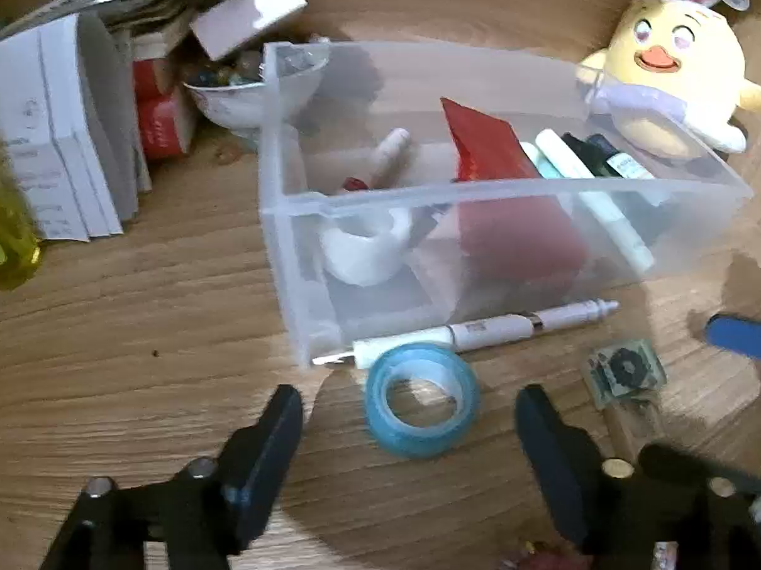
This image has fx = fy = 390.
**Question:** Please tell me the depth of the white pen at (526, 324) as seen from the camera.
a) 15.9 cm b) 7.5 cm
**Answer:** a) 15.9 cm

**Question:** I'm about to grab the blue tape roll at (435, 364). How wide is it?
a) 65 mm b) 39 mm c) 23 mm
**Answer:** b) 39 mm

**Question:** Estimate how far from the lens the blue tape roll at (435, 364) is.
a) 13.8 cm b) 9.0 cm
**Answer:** a) 13.8 cm

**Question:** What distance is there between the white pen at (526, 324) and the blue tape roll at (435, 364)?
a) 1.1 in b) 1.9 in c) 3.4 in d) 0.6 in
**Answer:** b) 1.9 in

